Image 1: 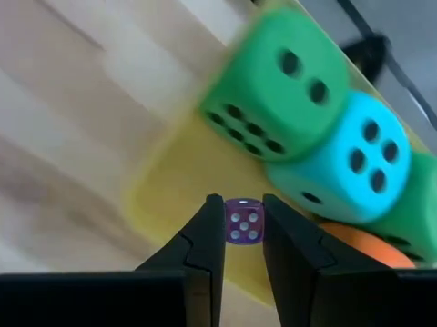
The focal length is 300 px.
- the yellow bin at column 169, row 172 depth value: 23.7 cm
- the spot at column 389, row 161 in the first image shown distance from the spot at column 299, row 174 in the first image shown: 6.9 cm
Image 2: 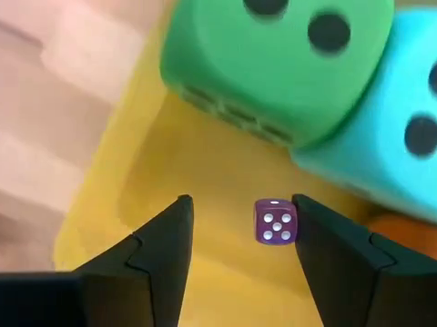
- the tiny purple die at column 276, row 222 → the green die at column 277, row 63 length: 5.7 cm
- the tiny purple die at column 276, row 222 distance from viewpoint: 9.8 cm
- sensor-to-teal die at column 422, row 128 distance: 11.7 cm
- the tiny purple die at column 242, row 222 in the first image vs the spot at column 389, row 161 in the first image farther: the spot at column 389, row 161 in the first image
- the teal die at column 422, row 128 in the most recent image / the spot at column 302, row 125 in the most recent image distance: 4.8 cm
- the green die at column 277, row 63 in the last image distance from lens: 10.8 cm
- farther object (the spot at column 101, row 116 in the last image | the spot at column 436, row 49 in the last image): the spot at column 101, row 116 in the last image
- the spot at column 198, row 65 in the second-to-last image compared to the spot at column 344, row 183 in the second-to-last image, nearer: the spot at column 344, row 183 in the second-to-last image
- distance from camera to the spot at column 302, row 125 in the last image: 11.8 cm
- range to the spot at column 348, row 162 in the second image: 12.6 cm
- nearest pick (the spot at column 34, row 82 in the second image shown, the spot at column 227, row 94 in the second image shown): the spot at column 227, row 94 in the second image shown
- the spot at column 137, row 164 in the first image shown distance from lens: 22.7 cm
